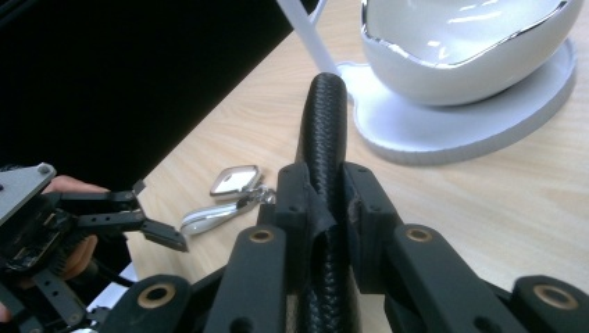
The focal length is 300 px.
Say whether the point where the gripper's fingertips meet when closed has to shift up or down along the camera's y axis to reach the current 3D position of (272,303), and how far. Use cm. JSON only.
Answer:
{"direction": "down", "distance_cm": 1.7}

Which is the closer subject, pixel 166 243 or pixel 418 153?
pixel 418 153

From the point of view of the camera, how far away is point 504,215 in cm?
17.9

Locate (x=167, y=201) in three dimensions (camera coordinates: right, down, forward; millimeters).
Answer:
(-179, 50, 427)

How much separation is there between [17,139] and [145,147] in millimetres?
232

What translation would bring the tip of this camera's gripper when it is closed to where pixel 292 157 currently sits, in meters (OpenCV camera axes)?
(-0.011, -0.016, 0.223)

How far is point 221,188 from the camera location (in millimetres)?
346

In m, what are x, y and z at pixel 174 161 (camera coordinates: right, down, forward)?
(-0.203, -0.008, 0.511)

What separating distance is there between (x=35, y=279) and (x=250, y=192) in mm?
181

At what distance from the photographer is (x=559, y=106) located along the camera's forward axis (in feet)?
0.663

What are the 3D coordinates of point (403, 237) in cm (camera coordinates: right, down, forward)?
(2.6, 1.7, 7.0)

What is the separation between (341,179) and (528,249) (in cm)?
12.6

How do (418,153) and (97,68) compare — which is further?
(97,68)

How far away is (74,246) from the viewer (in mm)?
239

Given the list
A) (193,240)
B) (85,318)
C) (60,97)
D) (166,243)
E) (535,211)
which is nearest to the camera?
(535,211)

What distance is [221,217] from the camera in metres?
0.321

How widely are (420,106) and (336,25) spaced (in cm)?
33.1

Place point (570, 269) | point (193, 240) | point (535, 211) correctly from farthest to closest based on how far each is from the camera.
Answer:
1. point (193, 240)
2. point (535, 211)
3. point (570, 269)

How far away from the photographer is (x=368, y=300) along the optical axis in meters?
0.188

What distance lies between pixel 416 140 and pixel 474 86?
0.057 meters

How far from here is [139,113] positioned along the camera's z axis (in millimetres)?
713

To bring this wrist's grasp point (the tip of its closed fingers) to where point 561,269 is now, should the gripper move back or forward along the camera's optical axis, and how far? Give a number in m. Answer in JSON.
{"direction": "forward", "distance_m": 0.036}

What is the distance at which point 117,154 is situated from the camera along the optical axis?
69.2cm

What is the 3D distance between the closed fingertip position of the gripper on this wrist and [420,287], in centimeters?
6.0

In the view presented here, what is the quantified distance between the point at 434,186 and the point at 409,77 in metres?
0.080

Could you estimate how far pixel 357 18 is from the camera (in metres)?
0.497

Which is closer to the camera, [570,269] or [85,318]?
[570,269]
